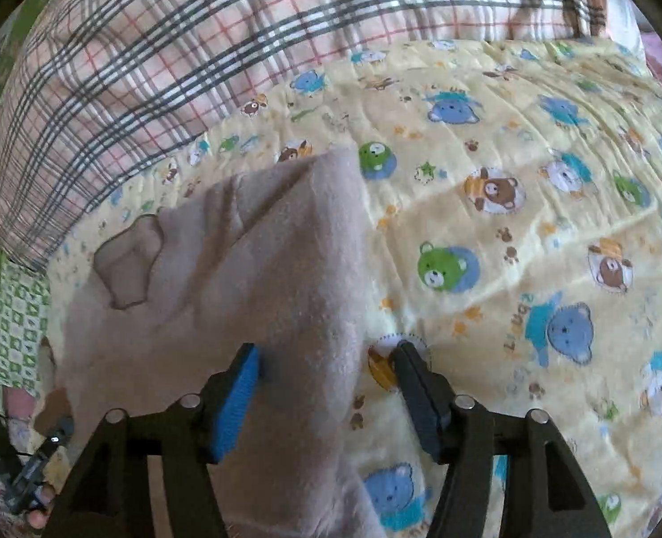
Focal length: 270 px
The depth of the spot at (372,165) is 0.15 m.
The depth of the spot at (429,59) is 0.17 m.
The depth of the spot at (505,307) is 0.10 m.
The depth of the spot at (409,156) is 0.14 m.
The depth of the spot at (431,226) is 0.12 m.
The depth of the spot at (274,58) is 0.22 m.
